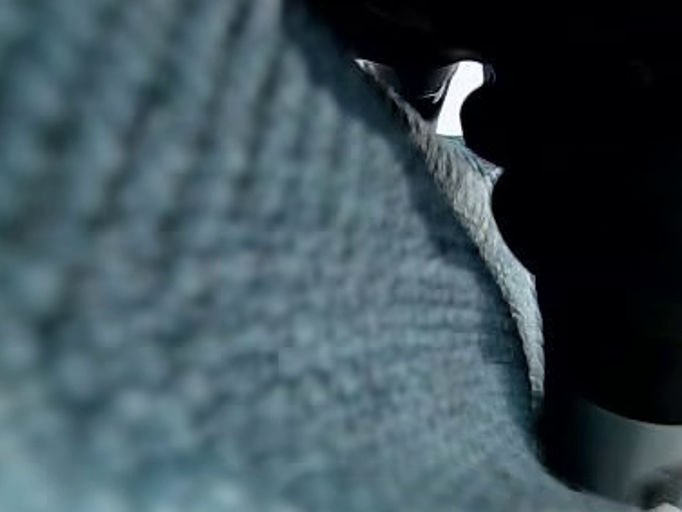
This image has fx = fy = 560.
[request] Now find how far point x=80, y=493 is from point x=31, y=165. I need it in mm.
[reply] ~46 millimeters
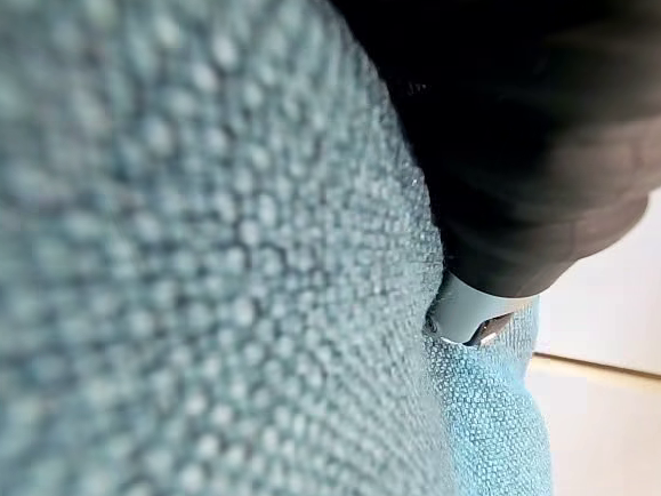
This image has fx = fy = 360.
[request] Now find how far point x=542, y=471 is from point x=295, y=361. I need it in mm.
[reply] ~109 millimeters
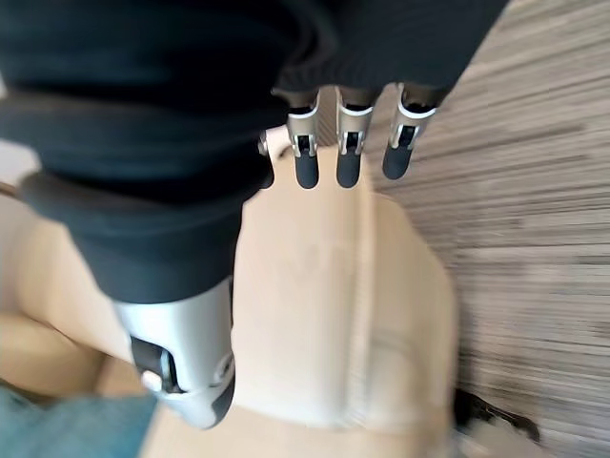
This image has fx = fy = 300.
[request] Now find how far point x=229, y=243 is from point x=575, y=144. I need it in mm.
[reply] ~765 millimeters
